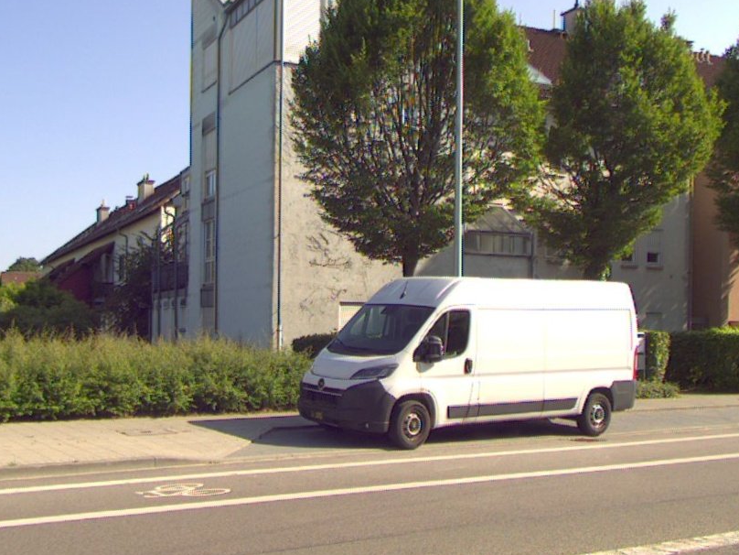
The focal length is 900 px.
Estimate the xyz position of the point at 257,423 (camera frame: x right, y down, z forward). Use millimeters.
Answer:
(-1743, 2150, 13650)

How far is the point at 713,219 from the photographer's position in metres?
29.8

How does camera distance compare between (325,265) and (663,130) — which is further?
(325,265)

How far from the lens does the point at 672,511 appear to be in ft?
25.2

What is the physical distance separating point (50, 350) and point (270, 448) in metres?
4.69

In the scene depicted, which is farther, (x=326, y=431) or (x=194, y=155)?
(x=194, y=155)

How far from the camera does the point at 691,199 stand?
3540 cm

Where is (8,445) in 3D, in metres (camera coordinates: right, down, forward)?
(-4.48, 1.99, 10.60)

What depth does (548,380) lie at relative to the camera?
14.9 metres

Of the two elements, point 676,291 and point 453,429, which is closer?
point 453,429

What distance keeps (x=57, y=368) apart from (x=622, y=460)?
8489mm

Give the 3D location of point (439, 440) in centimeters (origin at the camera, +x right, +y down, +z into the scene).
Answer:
(97, 227, 1319)

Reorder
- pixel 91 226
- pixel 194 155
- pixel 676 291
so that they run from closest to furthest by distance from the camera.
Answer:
1. pixel 194 155
2. pixel 676 291
3. pixel 91 226

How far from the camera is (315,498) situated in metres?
8.04

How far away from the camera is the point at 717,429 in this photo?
15.2 m

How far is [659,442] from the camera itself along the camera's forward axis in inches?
518

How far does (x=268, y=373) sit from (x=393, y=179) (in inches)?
267

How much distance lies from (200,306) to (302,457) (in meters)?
19.4

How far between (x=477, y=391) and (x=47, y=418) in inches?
260

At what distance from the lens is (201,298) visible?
96.4 ft

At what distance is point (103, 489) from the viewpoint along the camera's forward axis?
834 centimetres

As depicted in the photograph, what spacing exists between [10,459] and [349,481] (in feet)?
12.7

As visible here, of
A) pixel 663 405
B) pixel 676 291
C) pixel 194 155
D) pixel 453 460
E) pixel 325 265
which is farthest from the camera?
pixel 676 291
